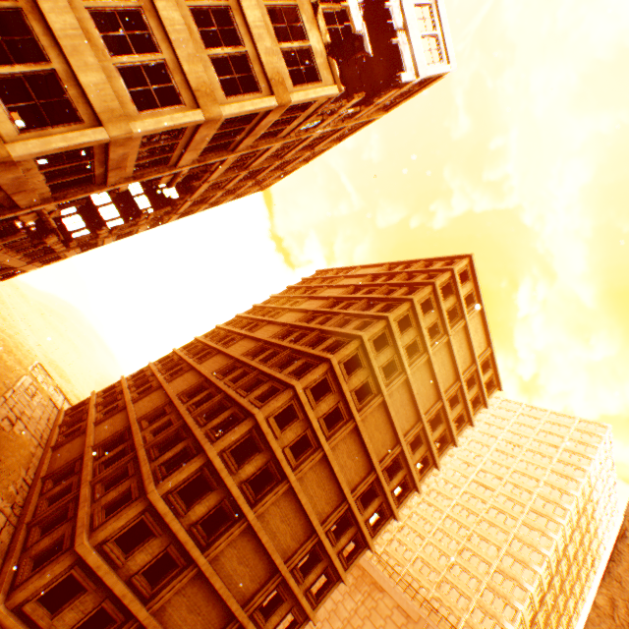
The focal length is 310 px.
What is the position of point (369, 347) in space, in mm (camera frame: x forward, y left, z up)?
(22609, -3921, -2367)

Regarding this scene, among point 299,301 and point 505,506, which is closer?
point 299,301

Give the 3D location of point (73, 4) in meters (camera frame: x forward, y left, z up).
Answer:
(8.48, 6.51, 8.37)

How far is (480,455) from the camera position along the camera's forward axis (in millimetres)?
65750

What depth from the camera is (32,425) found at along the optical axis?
25297 millimetres

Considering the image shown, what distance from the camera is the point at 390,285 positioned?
100 feet

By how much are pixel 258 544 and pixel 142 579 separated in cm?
625

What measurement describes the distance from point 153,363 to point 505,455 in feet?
222

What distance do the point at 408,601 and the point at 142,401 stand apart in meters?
41.8

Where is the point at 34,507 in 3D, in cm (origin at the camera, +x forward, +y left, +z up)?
(1822, 1620, -1119)

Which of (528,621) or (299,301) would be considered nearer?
(299,301)

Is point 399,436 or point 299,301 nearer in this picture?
point 399,436

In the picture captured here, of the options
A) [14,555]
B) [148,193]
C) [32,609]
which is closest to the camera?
[32,609]

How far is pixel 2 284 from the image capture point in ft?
171

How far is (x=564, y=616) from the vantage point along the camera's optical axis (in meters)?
53.2

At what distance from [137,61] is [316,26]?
24.8 ft

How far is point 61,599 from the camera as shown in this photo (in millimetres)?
15812

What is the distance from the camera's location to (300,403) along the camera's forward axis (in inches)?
789

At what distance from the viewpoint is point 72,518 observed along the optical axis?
1616cm

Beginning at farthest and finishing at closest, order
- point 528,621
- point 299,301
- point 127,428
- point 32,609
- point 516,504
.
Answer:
point 516,504
point 528,621
point 299,301
point 127,428
point 32,609

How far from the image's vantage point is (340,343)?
924 inches

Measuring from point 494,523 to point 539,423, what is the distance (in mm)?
25368

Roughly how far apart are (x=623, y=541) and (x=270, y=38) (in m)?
15.9
